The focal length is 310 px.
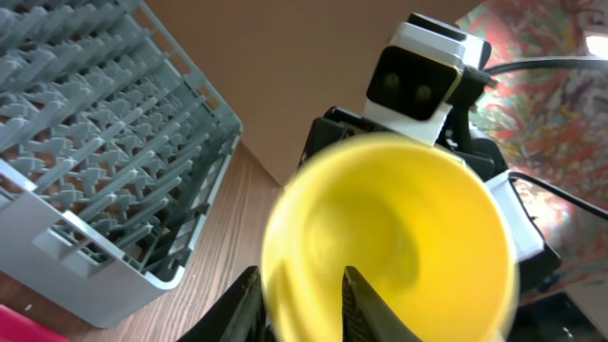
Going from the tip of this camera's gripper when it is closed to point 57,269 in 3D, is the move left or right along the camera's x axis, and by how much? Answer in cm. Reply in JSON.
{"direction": "left", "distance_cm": 23.9}

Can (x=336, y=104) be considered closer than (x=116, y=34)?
No

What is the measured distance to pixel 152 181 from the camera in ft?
1.646

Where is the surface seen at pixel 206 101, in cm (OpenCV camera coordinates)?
(-22.0, -15.9, 69.3)

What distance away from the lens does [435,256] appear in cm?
13.2

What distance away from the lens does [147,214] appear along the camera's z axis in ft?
1.460

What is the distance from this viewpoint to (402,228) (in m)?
0.138

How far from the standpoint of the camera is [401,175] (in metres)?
0.123

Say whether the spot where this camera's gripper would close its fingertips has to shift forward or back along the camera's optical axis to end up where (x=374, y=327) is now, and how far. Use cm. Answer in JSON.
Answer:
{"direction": "back", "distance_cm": 3.6}

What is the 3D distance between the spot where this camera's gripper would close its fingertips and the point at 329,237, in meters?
0.037

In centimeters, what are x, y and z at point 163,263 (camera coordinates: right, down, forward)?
(-17.3, 11.3, 37.8)

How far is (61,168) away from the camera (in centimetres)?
30.9

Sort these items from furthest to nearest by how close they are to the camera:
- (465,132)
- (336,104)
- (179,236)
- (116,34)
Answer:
(336,104) > (116,34) > (179,236) > (465,132)

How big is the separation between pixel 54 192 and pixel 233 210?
0.362 metres

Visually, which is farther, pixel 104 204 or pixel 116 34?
pixel 116 34

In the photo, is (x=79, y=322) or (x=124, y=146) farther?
(x=124, y=146)

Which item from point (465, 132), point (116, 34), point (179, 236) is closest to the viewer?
point (465, 132)

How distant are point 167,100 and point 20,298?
442 millimetres

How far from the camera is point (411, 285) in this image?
0.437 feet

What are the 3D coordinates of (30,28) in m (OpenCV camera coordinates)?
(-0.360, -0.188, 0.402)

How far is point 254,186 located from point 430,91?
2.356 feet

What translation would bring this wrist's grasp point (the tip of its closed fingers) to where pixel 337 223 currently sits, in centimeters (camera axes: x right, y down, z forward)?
(1.5, -1.2, 3.7)

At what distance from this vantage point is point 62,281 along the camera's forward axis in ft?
0.999

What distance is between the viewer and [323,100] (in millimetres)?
861

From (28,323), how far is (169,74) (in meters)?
0.508

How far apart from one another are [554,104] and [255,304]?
289.4 cm

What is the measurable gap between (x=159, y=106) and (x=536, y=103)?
8.512 ft
